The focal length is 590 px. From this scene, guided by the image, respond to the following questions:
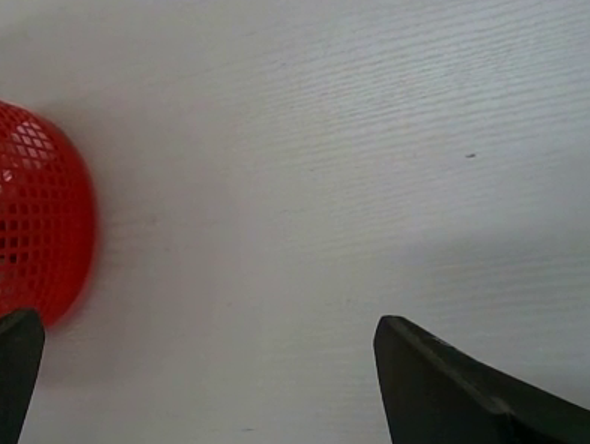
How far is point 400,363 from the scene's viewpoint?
5.02 inches

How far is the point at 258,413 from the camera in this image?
36.2cm

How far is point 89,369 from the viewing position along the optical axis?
41.7 centimetres

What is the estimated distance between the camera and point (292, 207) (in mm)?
352

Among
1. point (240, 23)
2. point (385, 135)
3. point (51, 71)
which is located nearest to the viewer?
point (385, 135)

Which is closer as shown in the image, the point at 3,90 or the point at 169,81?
the point at 169,81

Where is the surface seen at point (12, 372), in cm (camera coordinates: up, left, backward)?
(-3.3, 6.2, -12.1)

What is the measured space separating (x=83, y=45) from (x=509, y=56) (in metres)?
0.283

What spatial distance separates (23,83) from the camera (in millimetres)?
440

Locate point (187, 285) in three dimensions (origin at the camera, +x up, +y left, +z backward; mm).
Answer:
(-42, 71, -381)

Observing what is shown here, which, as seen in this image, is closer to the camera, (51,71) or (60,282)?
(60,282)

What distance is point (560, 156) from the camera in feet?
0.975

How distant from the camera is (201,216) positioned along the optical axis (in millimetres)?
377

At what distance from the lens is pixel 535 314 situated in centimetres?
30.1

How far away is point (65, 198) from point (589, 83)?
1.005 ft

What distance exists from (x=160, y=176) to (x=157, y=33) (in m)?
0.094

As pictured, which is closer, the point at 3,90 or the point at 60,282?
the point at 60,282

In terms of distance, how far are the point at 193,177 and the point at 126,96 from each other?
7.9 centimetres

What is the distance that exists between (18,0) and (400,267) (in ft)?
1.154

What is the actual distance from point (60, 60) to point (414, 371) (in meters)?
0.393

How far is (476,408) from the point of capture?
0.291 feet

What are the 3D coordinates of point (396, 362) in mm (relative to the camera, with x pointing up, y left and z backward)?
(-31, -22, -132)

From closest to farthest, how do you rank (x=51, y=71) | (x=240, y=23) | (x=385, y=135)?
(x=385, y=135)
(x=240, y=23)
(x=51, y=71)
